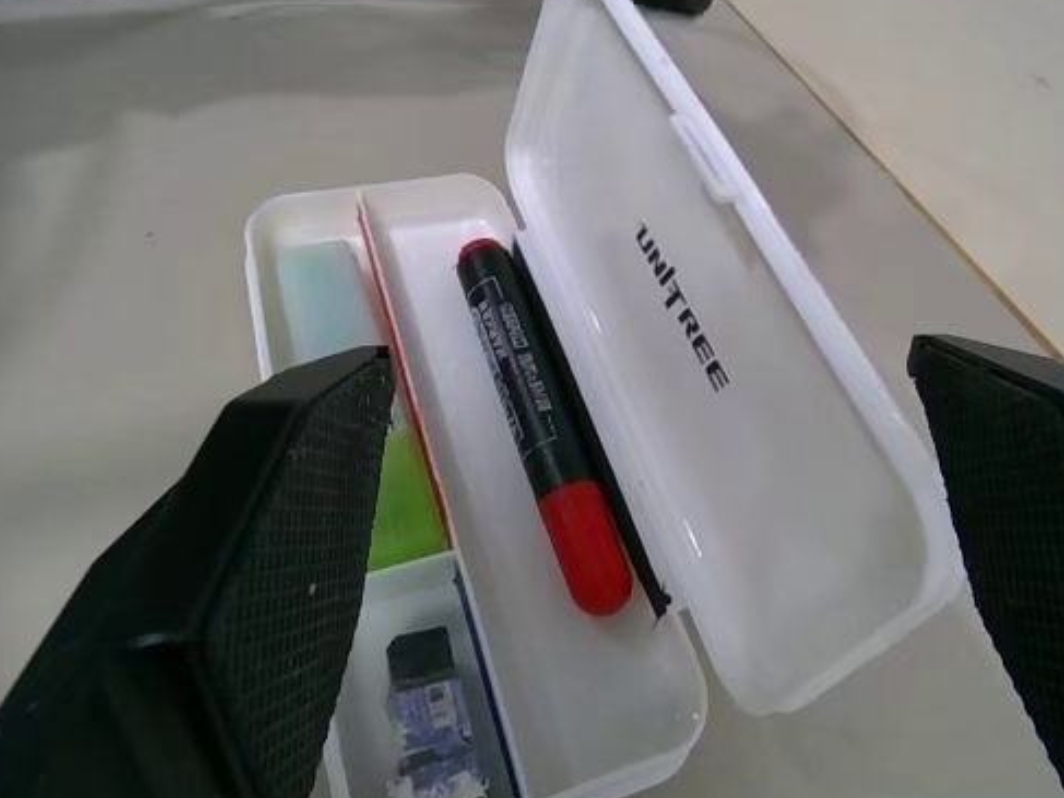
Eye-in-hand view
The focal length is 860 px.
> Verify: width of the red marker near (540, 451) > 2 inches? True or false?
false
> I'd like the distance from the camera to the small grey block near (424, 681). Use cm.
18.5 centimeters
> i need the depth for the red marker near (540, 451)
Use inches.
8.9 inches
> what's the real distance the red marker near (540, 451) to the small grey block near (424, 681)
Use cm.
6.3 centimeters
